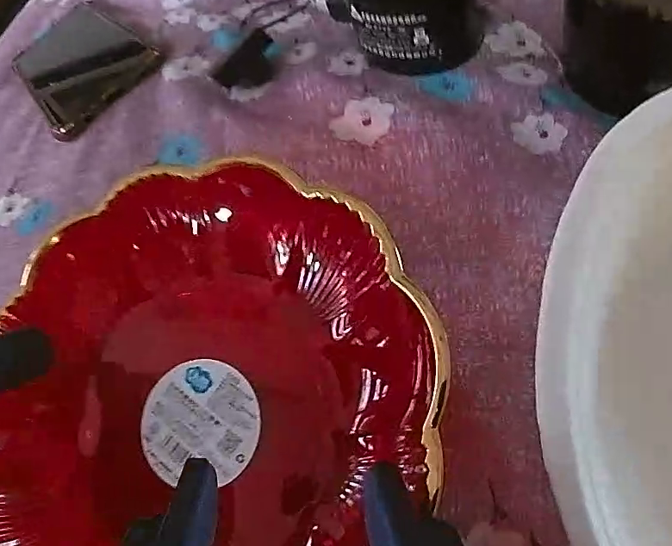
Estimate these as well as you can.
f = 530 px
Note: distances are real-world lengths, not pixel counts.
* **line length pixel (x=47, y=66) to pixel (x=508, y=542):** 383 millimeters
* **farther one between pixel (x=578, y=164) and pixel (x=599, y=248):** pixel (x=578, y=164)
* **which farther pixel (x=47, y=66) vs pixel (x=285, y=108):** pixel (x=47, y=66)
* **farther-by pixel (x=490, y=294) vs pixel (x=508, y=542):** 37 millimeters
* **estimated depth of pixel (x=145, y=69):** 276 millimeters
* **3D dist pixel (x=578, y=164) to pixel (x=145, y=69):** 233 millimeters
